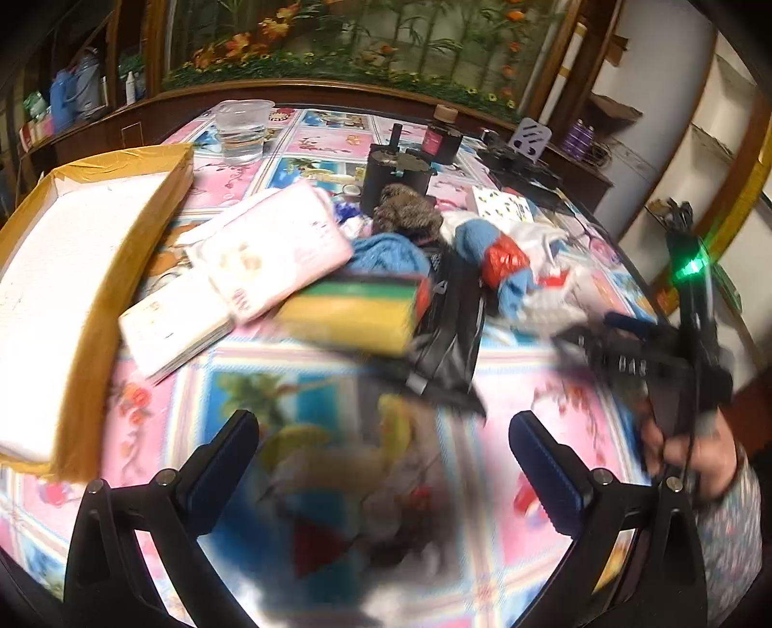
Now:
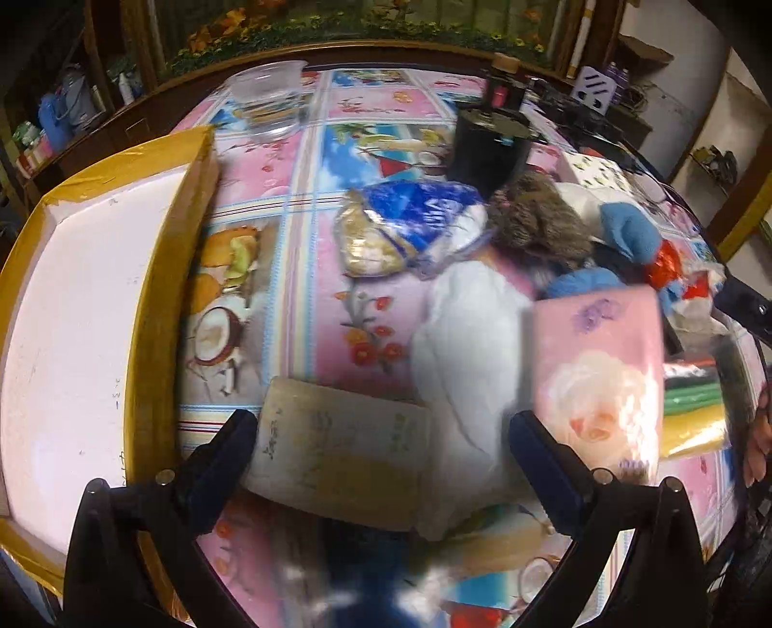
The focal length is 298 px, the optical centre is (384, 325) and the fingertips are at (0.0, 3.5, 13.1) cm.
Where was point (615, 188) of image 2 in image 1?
[513, 219]
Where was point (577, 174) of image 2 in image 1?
[479, 206]
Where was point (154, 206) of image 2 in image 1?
[137, 199]
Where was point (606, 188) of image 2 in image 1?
[503, 218]
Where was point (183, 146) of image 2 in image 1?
[170, 156]
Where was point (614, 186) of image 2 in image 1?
[514, 218]
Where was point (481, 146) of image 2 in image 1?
[379, 177]
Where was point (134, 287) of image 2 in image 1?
[111, 251]
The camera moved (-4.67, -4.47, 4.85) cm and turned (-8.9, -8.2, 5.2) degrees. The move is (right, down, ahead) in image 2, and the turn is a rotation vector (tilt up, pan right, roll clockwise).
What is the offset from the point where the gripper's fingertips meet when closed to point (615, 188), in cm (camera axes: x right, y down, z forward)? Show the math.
Same point in image 1: (513, 219)
Lens distortion: too large to triangulate
Depth ≈ 18.6 cm
Right of the camera ≈ 20.8 cm
Down from the camera ≈ -12.3 cm
Offset = (right, down, depth) - fingertips = (20.8, -12.3, 18.6) - (0.0, 3.5, 13.1) = (20.8, -15.8, 5.5) cm
Would the fingertips close on that exact spot? no
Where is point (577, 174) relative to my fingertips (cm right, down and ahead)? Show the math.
Same point in image 1: (479, 206)
Lens distortion: too large to triangulate
Depth ≈ 19.1 cm
Right of the camera ≈ 16.6 cm
Down from the camera ≈ -12.9 cm
Offset = (right, down, depth) - fingertips = (16.6, -12.9, 19.1) - (0.0, 3.5, 13.1) = (16.6, -16.4, 6.0) cm
Would the fingertips close on that exact spot? no
